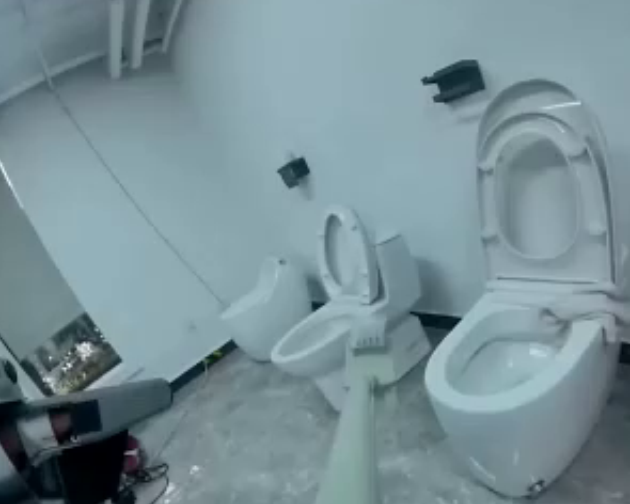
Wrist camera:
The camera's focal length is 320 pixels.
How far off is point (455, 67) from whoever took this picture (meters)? 0.954 m, roughly.
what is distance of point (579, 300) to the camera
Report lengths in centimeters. 62.2 cm, roughly.
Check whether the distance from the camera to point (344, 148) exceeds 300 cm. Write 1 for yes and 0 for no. 0
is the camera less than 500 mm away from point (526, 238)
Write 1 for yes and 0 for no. 0
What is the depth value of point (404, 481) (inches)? Point (404, 481) sits about 32.2 in away.
